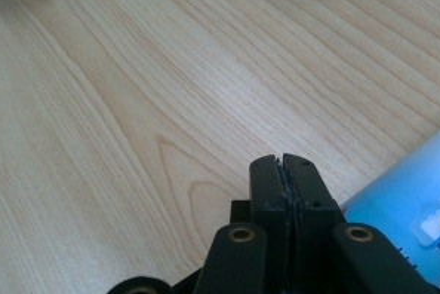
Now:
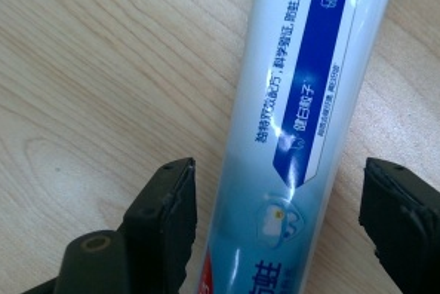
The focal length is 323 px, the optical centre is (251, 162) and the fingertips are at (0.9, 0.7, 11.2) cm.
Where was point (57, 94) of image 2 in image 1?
[236, 145]
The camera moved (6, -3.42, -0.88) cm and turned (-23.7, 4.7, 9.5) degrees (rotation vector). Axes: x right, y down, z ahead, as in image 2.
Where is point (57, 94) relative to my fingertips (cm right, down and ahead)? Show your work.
Same point in image 1: (236, 145)
Lens distortion: small
Corrected for the turn = (236, 145) rotated by (23.7, -4.7, -9.5) degrees = (191, 5)
Disparity in x = 191 - 57 = 134 px
Pixels from centre = 191 - 251 = -60 px
Depth = (focal length * move right - pixels from centre * move ahead) / disparity = (323 * 6 - (-60) * (-0.88)) / 134 = (1938 - 52.8) / 134 = 1885.2 / 134 = 14.1 cm
Right of the camera = (x - centre x) * depth / focal length = (57 - 251) * 14.1 / 323 = -8.5 cm
Down from the camera = (y - centre y) * depth / focal length = (94 - 162) * 14.1 / 323 = -3.0 cm
Offset = (right, down, depth) - fingertips = (-8.5, -3.0, 14.1) - (0.9, 0.7, 11.2) = (-9.4, -3.7, 2.9) cm
Between the fingers? no
